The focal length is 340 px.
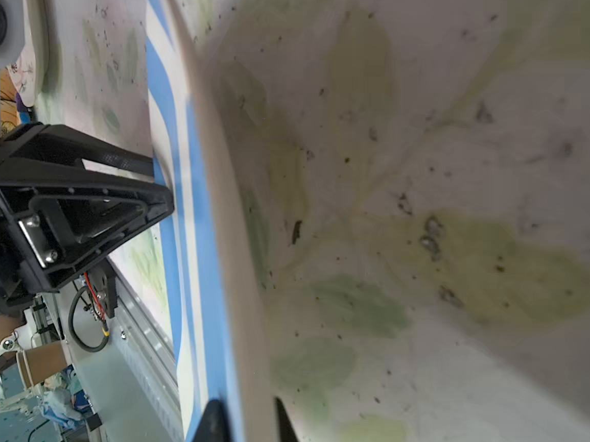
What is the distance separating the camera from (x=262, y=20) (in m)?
0.13

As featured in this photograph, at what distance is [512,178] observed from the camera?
0.09 m

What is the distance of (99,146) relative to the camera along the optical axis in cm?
18.1

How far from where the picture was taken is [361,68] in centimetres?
11.0

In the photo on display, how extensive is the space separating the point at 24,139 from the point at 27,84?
28.3 centimetres

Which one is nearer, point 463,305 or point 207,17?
point 463,305

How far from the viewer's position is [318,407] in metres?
0.17

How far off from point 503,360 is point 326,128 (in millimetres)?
83

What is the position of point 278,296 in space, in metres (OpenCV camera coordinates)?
(-0.009, 0.034, 0.165)

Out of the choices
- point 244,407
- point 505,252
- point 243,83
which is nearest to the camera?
point 244,407

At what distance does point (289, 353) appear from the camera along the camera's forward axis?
170 millimetres

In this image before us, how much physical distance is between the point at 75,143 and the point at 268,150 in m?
0.12

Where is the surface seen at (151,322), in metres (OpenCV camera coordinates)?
(-0.136, 0.090, 0.305)

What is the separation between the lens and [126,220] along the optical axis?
167mm

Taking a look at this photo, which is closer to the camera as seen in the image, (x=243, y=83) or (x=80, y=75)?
(x=243, y=83)

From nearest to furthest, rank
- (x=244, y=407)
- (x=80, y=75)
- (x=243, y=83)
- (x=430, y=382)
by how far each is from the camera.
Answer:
(x=244, y=407)
(x=430, y=382)
(x=243, y=83)
(x=80, y=75)

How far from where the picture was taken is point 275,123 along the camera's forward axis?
5.48 inches

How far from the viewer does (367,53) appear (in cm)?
10.8

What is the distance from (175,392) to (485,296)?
286 mm

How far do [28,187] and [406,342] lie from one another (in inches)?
6.62

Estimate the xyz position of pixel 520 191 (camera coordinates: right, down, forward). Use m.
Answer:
(0.053, -0.007, 0.092)
